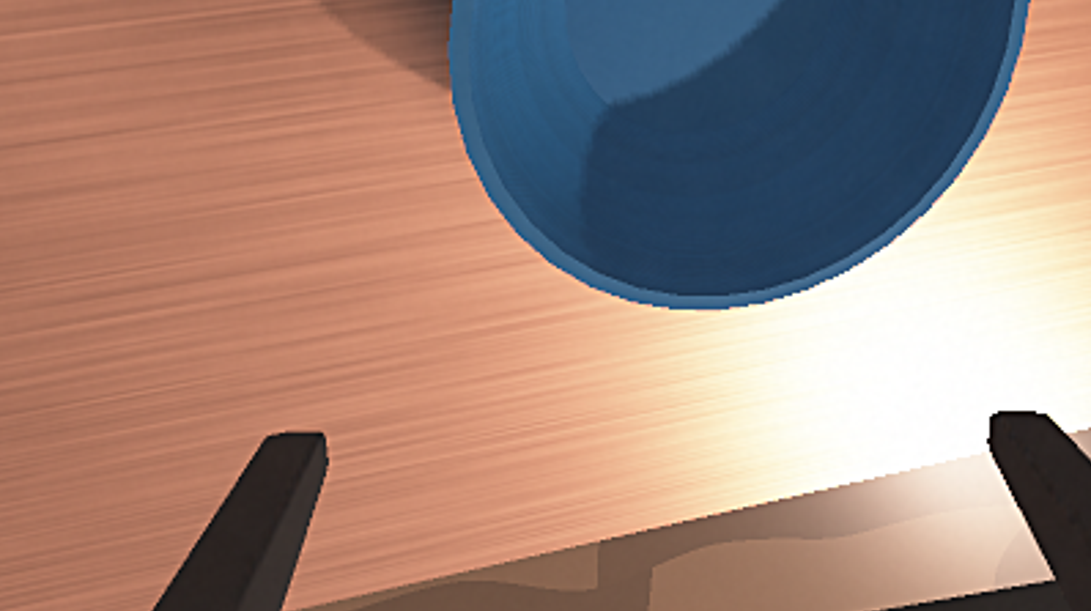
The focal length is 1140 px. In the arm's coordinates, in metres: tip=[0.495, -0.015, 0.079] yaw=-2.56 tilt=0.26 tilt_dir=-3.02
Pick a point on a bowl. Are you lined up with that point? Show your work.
Bowl: at (738, 17)
Spot straight below the gripper: (543, 190)
Gap right in the picture: about 0.042 m
Gap up in the picture: about 0.022 m
Picture right, in the arm's axes = (cos(yaw), sin(yaw)) = (cos(-2.56), sin(-2.56)) = (-0.836, -0.549)
Picture up, in the arm's axes = (-sin(yaw), cos(yaw)) = (0.549, -0.836)
Move = gap right * picture right + gap up * picture up = 0.042 * (-0.836, -0.549) + 0.022 * (0.549, -0.836) = (-0.023, -0.041) m
Target = tip + move = (0.495, -0.015) + (-0.023, -0.041) = (0.472, -0.056) m
Distance to move = sqrt((-0.023)^2 + (-0.041)^2) = 0.047 m
Lined up (within 0.02 m)? 0.047 >= 0.02, so no
